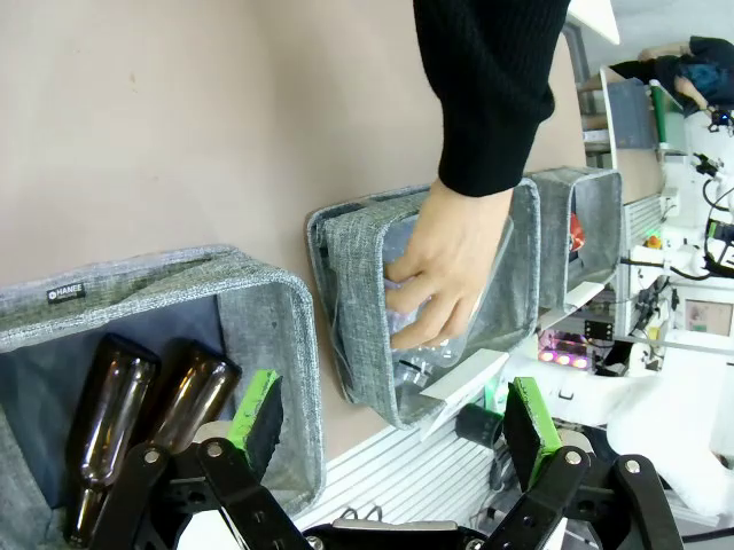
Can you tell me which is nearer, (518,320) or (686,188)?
(518,320)

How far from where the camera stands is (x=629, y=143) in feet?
5.036

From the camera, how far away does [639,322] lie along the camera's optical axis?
186.9cm

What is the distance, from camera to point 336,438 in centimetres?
45.9

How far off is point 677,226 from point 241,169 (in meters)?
2.762

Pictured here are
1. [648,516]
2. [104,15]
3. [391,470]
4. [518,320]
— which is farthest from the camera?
[391,470]

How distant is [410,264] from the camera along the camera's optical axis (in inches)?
13.13

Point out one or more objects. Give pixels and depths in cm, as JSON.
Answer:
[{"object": "basket", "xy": [595, 219], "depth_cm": 78.5}]

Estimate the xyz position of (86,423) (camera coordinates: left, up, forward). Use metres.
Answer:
(0.224, -0.114, 0.266)

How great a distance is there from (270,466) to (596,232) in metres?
0.777

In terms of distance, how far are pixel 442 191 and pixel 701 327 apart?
282.2 cm

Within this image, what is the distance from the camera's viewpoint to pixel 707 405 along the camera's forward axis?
1.246 meters

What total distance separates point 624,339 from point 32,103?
2173 millimetres

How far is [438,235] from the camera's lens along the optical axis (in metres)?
0.317

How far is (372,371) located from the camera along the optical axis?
1.278 ft

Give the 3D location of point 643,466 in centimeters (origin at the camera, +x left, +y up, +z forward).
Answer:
(-7.3, -4.9, 8.4)

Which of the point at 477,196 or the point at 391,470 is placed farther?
the point at 391,470

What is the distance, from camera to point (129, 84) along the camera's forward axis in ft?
0.927
